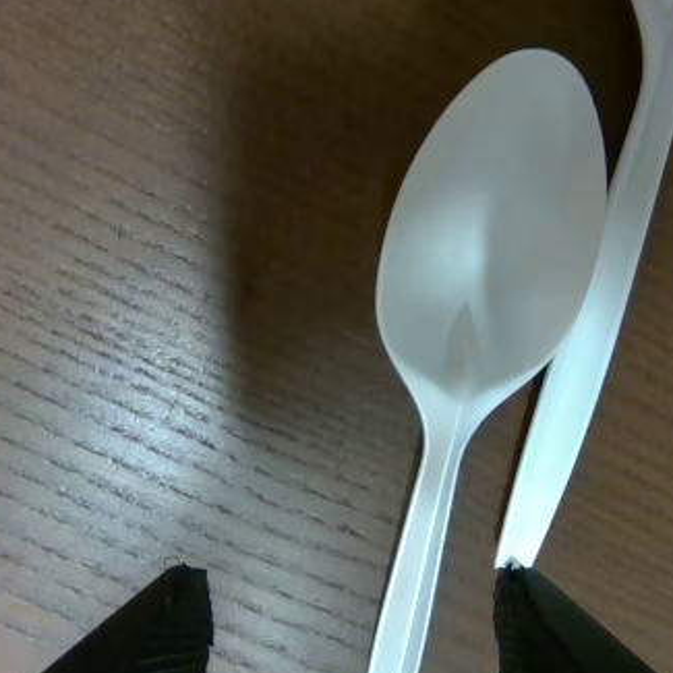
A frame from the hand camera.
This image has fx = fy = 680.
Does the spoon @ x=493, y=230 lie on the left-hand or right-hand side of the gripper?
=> The answer is right.
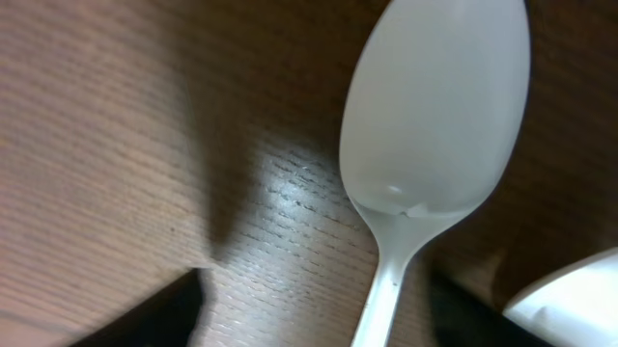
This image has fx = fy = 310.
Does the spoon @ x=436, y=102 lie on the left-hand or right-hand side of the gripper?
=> The answer is right.
